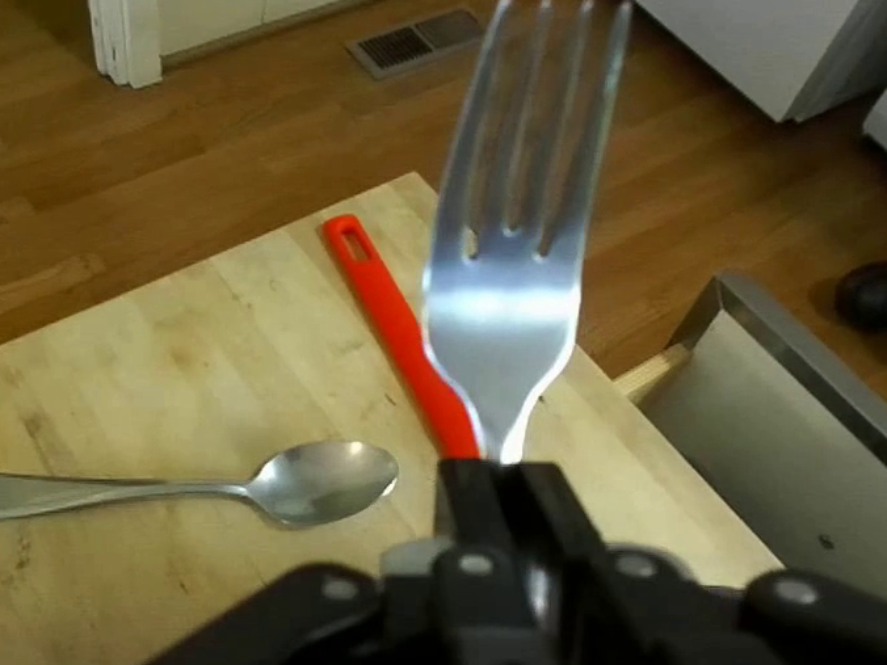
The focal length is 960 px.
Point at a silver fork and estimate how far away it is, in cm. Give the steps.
Position in the image: (500, 294)
Edges: (437, 210), (585, 236)
Size in pixels = sqrt((585 - 437)^2 + (236 - 210)^2) = 150 px
True size ≈ 2.7 cm
Depth = focal length * true size / size in pixels = 960 * 2.7 / 150 = 17.3 cm
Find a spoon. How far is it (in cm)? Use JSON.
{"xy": [331, 478], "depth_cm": 42.5}
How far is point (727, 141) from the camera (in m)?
1.996
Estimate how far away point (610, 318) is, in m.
1.715
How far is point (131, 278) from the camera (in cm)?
164.9
